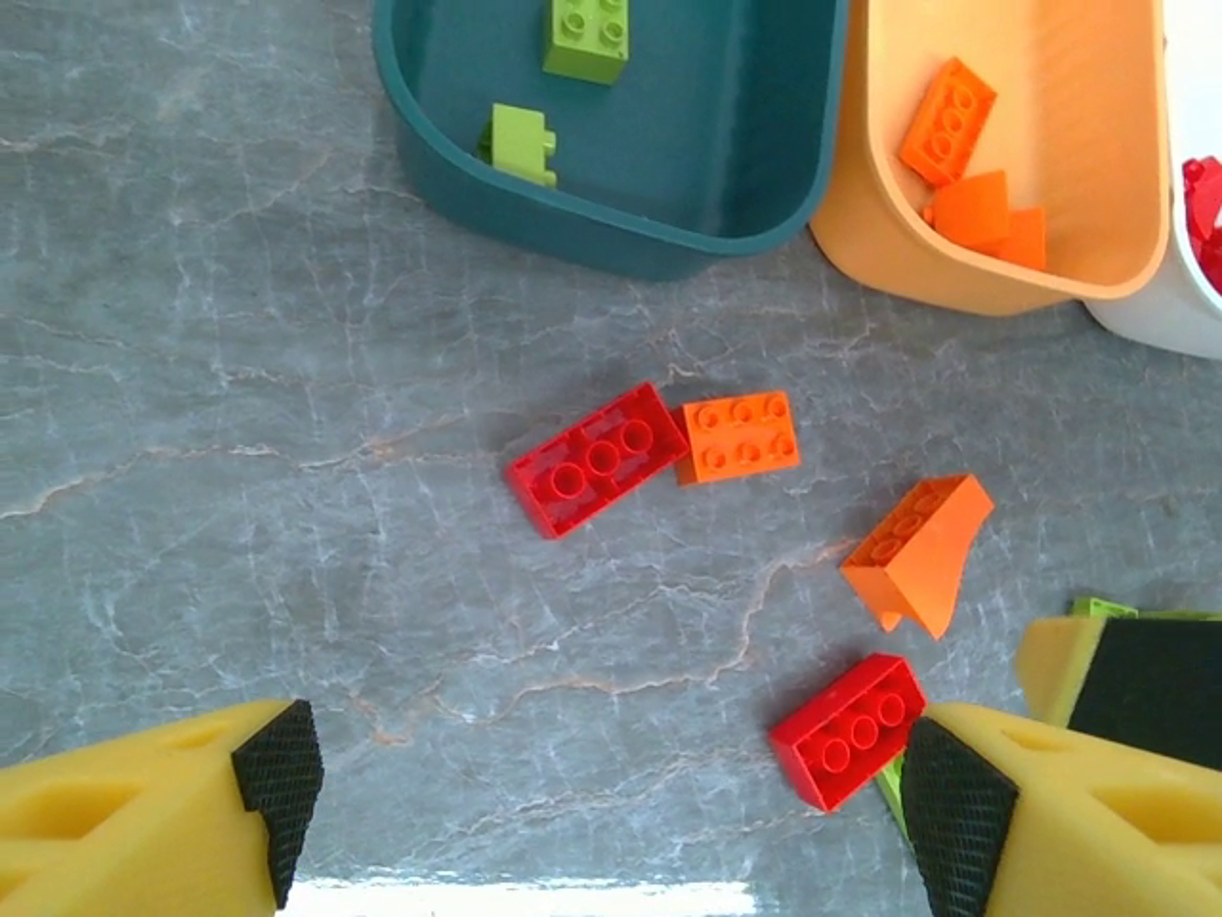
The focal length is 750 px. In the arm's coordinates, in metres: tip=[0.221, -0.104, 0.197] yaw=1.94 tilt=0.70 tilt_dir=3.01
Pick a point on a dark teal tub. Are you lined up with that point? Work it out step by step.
Dark teal tub: pixel (690, 163)
Going straight down, the gripper lands at: (420, 633)
Offset right in the image ≈ 0.110 m
Offset up in the image ≈ 0.198 m
Image right, in the arm's axes = (cos(yaw), sin(yaw)) = (cos(1.94), sin(1.94)) = (-0.361, 0.933)
Image up, in the arm's axes = (-sin(yaw), cos(yaw)) = (-0.933, -0.361)
Move = offset right × image right + offset up × image up = 0.110 × (-0.361, 0.933) + 0.198 × (-0.933, -0.361) = (-0.224, 0.031) m
Target = tip + move = (0.221, -0.104) + (-0.224, 0.031) = (-0.003, -0.073) m
Length of the move = √((-0.224)² + 0.031²) = 0.226 m
Lined up (within 0.02 m)? 0.226 ≥ 0.02, so no
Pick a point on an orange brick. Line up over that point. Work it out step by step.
Orange brick: pixel (739, 438)
Going straight down, the gripper lands at: (420, 633)
Offset right in the image ≈ 0.122 m
Offset up in the image ≈ 0.074 m
Image right, in the arm's axes = (cos(yaw), sin(yaw)) = (cos(1.94), sin(1.94)) = (-0.361, 0.933)
Image up, in the arm's axes = (-sin(yaw), cos(yaw)) = (-0.933, -0.361)
Move = offset right × image right + offset up × image up = 0.122 × (-0.361, 0.933) + 0.074 × (-0.933, -0.361) = (-0.113, 0.087) m
Target = tip + move = (0.221, -0.104) + (-0.113, 0.087) = (0.108, -0.017) m
Length of the move = √((-0.113)² + 0.087²) = 0.143 m
Already lined up (within 0.02 m)? 0.143 ≥ 0.02, so no
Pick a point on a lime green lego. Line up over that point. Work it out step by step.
Lime green lego: pixel (583, 29)
Going straight down, the gripper lands at: (420, 633)
Offset right in the image ≈ 0.053 m
Offset up in the image ≈ 0.232 m
Image right, in the arm's axes = (cos(yaw), sin(yaw)) = (cos(1.94), sin(1.94)) = (-0.361, 0.933)
Image up, in the arm's axes = (-sin(yaw), cos(yaw)) = (-0.933, -0.361)
Move = offset right × image right + offset up × image up = 0.053 × (-0.361, 0.933) + 0.232 × (-0.933, -0.361) = (-0.236, -0.034) m
Target = tip + move = (0.221, -0.104) + (-0.236, -0.034) = (-0.015, -0.138) m
Length of the move = √((-0.236)² + (-0.034)²) = 0.238 m
Already lined up (within 0.02 m)? 0.238 ≥ 0.02, so no
